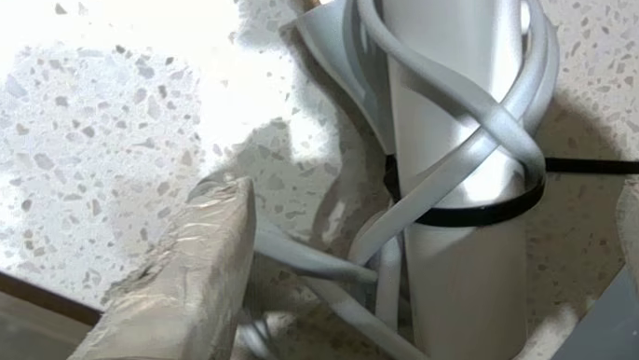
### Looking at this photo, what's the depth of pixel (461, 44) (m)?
Somewhere near 0.145 m.

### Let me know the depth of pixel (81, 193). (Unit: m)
Maybe 0.199 m.

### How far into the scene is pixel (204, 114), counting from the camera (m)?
Estimated at 0.196 m.

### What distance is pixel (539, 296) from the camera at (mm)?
About 227 mm from the camera.

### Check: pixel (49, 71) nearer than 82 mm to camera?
No

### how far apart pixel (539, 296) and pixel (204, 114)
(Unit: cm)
Around 14.2 cm.

